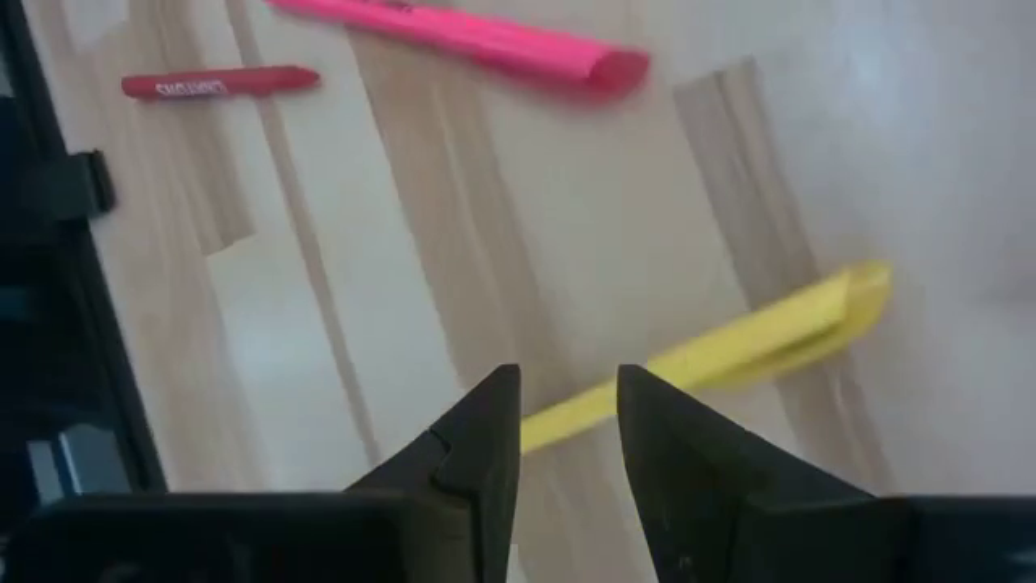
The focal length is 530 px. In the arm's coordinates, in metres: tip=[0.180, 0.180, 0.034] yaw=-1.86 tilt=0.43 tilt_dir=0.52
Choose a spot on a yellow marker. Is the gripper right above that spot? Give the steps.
Yellow marker: pixel (711, 360)
Going straight down, the gripper lands at: (607, 347)
Offset right in the picture ≈ 0.028 m
Offset up in the picture ≈ -0.001 m
Picture right, in the arm's axes = (cos(yaw), sin(yaw)) = (cos(-1.86), sin(-1.86)) = (-0.285, -0.958)
Picture up, in the arm's axes = (-sin(yaw), cos(yaw)) = (0.958, -0.285)
Move = offset right * picture right + offset up * picture up = 0.028 * (-0.285, -0.958) + (-0.001) * (0.958, -0.285) = (-0.009, -0.027) m
New position = tip + move = (0.180, 0.180) + (-0.009, -0.027) = (0.171, 0.153) m
Length of the move = sqrt((-0.009)^2 + (-0.027)^2) = 0.028 m
Lined up (within 0.02 m)? 0.028 >= 0.02, so no
